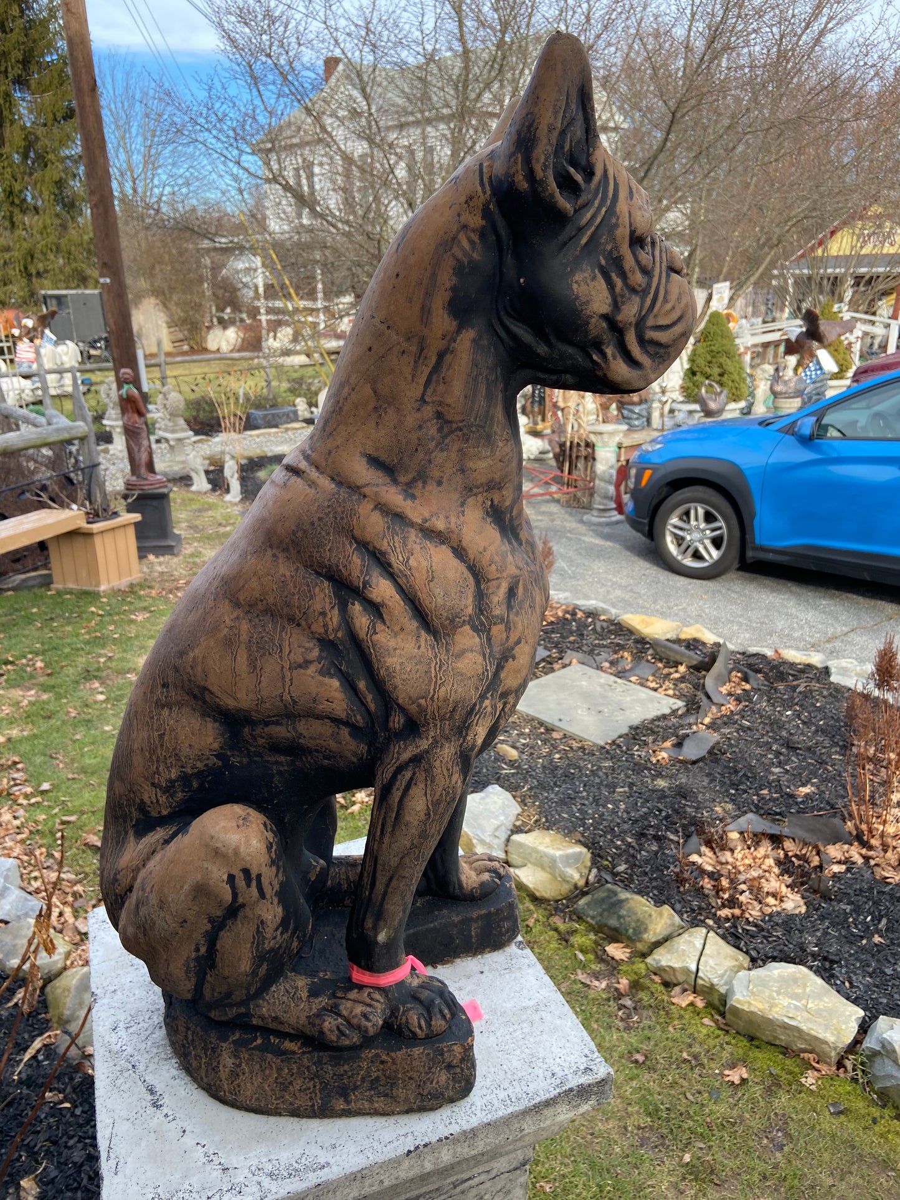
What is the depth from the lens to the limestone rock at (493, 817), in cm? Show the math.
Edges: (497, 784), (485, 853)
Real size across the view: about 31.1 cm
Size in pixels = sqrt((497 - 485)^2 + (853 - 784)^2) = 70 px
Focal length: about 850 px
Distance from the camera = focal length * real size / size in pixels = 850 * 31.1 / 70 = 377.6 cm
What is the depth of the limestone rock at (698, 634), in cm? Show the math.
Edges: (679, 632), (723, 639)
Real size across the view: about 30.5 cm
Size in pixels = sqrt((723 - 679)^2 + (639 - 632)^2) = 45 px
Distance from the camera = focal length * real size / size in pixels = 850 * 30.5 / 45 = 576.1 cm
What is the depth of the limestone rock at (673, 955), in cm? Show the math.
Edges: (705, 928), (690, 990)
Real size across the view: about 23.1 cm
Size in pixels = sqrt((705 - 690)^2 + (990 - 928)^2) = 64 px
Distance from the camera = focal length * real size / size in pixels = 850 * 23.1 / 64 = 306.8 cm
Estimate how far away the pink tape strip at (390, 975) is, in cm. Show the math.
Edges: (349, 976), (425, 968)
Real size across the view: about 15.6 cm
Size in pixels = sqrt((425 - 349)^2 + (976 - 968)^2) = 76 px
Distance from the camera = focal length * real size / size in pixels = 850 * 15.6 / 76 = 174.5 cm
